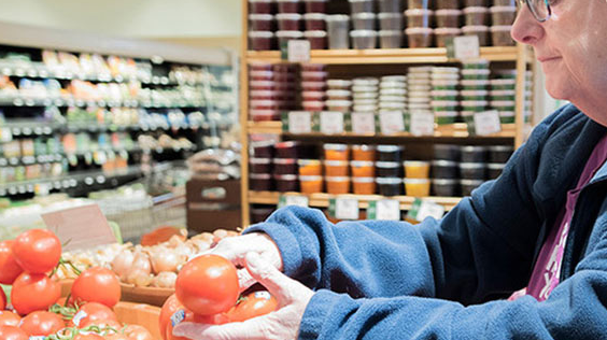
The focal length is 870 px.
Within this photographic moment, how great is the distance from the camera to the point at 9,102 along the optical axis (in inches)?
360

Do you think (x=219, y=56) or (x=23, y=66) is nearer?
(x=23, y=66)

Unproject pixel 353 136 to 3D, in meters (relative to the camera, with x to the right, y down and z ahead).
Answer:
(0.29, -0.19, 5.04)

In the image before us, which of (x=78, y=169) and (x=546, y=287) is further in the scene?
(x=78, y=169)

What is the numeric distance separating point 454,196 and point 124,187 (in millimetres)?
7010

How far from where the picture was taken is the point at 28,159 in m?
9.58

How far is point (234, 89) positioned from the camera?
13762 millimetres

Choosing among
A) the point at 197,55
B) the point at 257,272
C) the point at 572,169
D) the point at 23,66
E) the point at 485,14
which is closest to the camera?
the point at 257,272

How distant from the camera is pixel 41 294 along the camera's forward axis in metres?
1.88

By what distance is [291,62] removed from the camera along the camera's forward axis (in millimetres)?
4879

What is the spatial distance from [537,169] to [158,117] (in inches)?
404

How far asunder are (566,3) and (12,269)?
4.22 feet

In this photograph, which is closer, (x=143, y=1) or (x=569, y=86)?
(x=569, y=86)

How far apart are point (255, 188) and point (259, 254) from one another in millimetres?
3472

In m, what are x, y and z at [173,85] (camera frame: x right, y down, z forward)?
(-1.75, -1.15, 12.30)

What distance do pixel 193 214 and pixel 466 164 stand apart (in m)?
2.28

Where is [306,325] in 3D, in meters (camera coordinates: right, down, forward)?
(0.00, 0.21, 1.17)

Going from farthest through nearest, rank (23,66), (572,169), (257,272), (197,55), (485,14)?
1. (197,55)
2. (23,66)
3. (485,14)
4. (572,169)
5. (257,272)

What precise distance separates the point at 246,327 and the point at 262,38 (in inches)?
148

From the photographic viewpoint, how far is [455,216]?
1839mm

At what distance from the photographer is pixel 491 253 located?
70.4 inches

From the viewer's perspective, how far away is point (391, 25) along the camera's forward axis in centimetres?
459

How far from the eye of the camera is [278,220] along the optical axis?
161 centimetres
